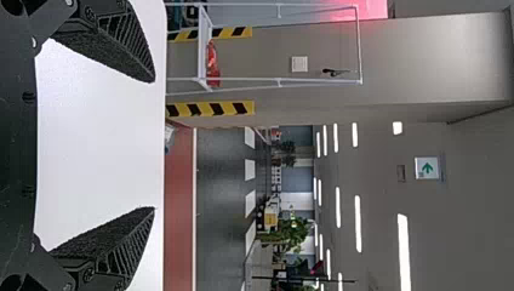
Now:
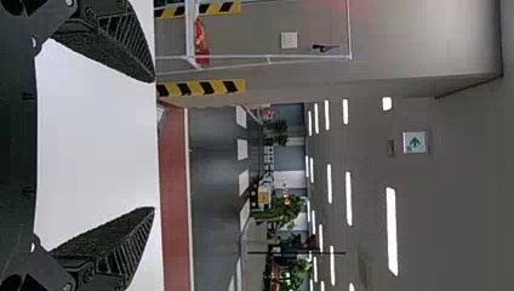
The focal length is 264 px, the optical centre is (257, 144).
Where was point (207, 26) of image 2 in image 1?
[219, 49]
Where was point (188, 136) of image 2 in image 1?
[196, 156]
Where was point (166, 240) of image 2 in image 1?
[169, 263]
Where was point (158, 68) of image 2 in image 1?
[169, 89]
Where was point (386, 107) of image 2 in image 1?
[396, 131]
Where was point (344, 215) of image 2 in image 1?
[353, 240]
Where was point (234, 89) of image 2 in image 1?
[243, 110]
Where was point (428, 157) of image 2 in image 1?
[441, 183]
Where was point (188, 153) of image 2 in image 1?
[195, 173]
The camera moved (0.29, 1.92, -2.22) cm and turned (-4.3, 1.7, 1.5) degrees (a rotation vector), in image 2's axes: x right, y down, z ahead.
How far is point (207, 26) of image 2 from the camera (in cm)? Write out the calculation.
Same point in image 1: (219, 49)
Lens distortion: small
Corrected for the turn = (219, 49) rotated by (4.3, -1.7, -1.5) degrees = (207, 27)
Shift in y = 27 - 26 = 1 px, too small to triangulate
Estimated depth ~ 208.9 cm
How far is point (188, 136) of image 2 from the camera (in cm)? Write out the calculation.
Same point in image 1: (196, 156)
Lens distortion: small
Corrected for the turn = (196, 156) rotated by (4.3, -1.7, -1.5) degrees = (188, 138)
Shift in y = 138 - 136 = 2 px, too small to triangulate
Estimated depth ~ 309.9 cm
